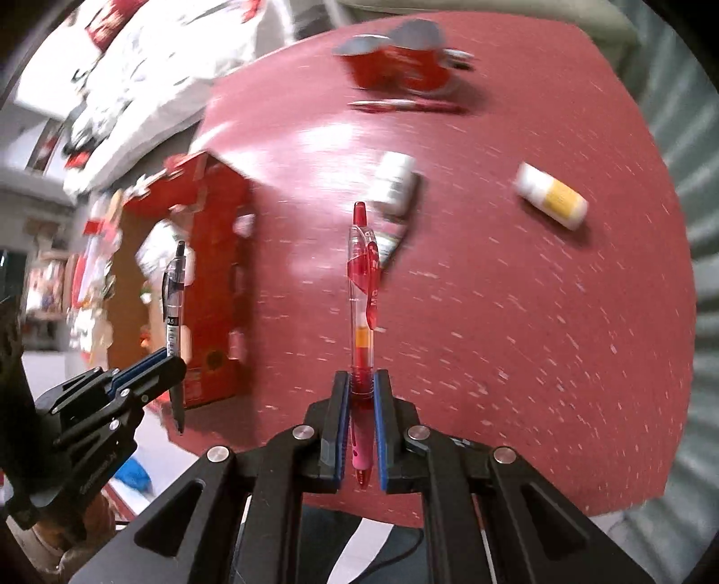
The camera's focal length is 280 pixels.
How far does the camera sit from the box located at [211, 278] in millimeters?
267
In this picture, how far from the camera is the black pen located at [174, 310] in millimeters?
151
How much more distant than the spot at [357, 211] is the spot at [402, 522] in millimeters?
112
What depth does the camera see the spot at [549, 472] at in millimeters?
191
need distance the box located at [211, 278] to the red gel pen located at [363, 278]
Answer in millimeters.
225
Compute the depth of the red gel pen located at [363, 278] in camera coordinates. Answer in millimeters.
112
Quick one: depth of the spot at [509, 440] in millimeters?
210
Next, the distance between the black pen located at [174, 310] and the spot at [466, 116]. Answer in millimeters.
332
